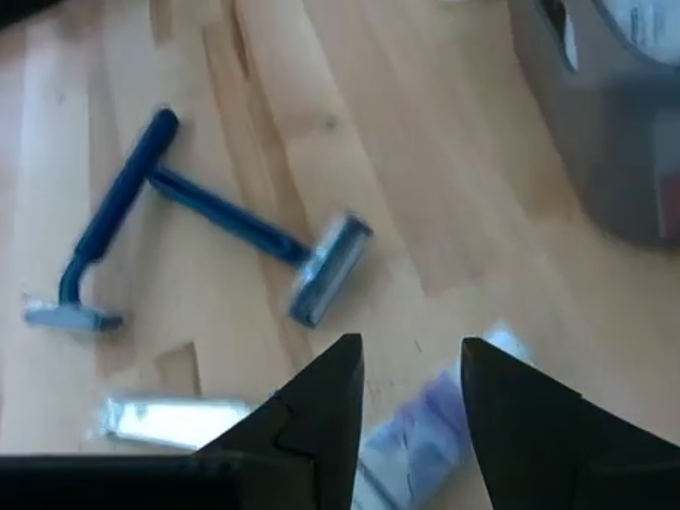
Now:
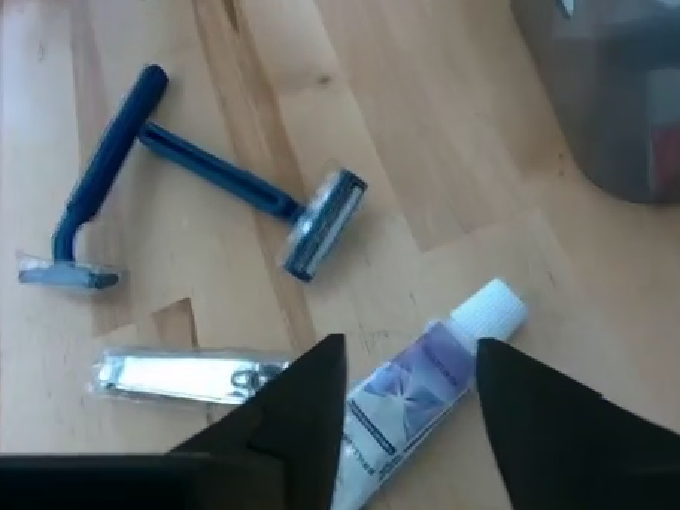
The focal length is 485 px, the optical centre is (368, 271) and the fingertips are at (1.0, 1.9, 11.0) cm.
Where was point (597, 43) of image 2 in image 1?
[603, 90]
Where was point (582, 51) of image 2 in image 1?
[588, 98]
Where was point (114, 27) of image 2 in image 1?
[130, 72]
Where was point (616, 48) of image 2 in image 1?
[623, 95]
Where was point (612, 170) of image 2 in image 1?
[621, 215]
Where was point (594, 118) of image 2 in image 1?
[601, 164]
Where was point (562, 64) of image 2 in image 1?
[569, 112]
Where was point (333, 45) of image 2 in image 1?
[339, 89]
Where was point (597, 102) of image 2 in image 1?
[603, 148]
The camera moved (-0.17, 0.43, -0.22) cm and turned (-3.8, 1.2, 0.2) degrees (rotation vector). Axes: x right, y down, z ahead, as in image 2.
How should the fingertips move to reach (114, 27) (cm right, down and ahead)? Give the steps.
Same point in image 1: (130, 72)
Lens distortion: small
Corrected for the turn = (130, 72) rotated by (3.8, -1.2, -0.2) degrees = (109, 32)
Parallax in x = 109 − 114 = -5 px, too small to triangulate
Depth by eye ≈ 25.7 cm
Right of the camera ≈ -13.7 cm
Down from the camera ≈ -13.1 cm
Offset = (right, down, depth) − fingertips = (-13.7, -13.1, 25.7) − (1.0, 1.9, 11.0) = (-14.7, -15.0, 14.7) cm
Between the fingers? no
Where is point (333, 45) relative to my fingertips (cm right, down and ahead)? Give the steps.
Same point in image 1: (339, 89)
Lens distortion: small
Corrected for the turn = (339, 89) rotated by (3.8, -1.2, -0.2) degrees = (327, 51)
Parallax in x = 327 − 333 = -6 px, too small to triangulate
Depth by eye ≈ 21.4 cm
Right of the camera = (x − centre x) × depth / focal length = (333 − 368) × 21.4 / 485 = -1.5 cm
Down from the camera = (y − centre y) × depth / focal length = (45 − 271) × 21.4 / 485 = -10.0 cm
Offset = (right, down, depth) − fingertips = (-1.5, -10.0, 21.4) − (1.0, 1.9, 11.0) = (-2.5, -11.9, 10.4) cm
Between the fingers? no
